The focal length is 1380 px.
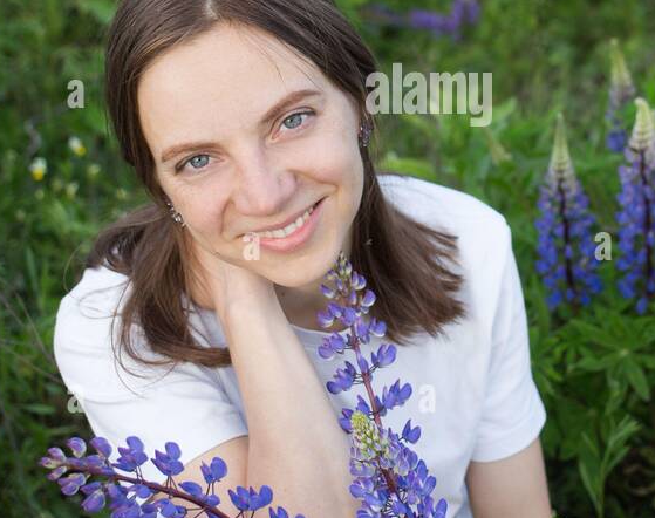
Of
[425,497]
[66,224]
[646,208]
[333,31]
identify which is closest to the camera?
[425,497]

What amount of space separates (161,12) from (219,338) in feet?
1.80

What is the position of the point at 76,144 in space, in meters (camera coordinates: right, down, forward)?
(-0.65, -0.30, 3.63)

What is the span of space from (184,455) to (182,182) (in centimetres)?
42

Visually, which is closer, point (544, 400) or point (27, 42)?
point (544, 400)

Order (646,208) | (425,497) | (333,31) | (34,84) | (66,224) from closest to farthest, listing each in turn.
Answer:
(425,497) → (333,31) → (646,208) → (66,224) → (34,84)

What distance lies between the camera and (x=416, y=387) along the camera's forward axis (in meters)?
2.29

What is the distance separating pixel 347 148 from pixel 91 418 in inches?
24.3

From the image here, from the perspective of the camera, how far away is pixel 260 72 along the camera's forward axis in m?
1.96

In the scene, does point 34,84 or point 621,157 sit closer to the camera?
point 621,157

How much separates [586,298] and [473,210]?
0.48 metres

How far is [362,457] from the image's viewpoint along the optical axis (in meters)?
1.69

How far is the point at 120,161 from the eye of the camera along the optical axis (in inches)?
155

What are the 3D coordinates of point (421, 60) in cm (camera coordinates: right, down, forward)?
(29, -62, 427)

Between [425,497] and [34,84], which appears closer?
[425,497]

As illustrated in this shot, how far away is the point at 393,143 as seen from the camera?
3.95 metres

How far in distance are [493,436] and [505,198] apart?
2.47 ft

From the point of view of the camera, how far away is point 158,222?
2.31 metres

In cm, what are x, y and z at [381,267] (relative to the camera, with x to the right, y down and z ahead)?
(9, 1, 227)

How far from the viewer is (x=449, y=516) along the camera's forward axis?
2365 mm

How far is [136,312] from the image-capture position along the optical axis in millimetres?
2191

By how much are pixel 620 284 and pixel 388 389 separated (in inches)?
42.5

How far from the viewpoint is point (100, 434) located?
2252 millimetres
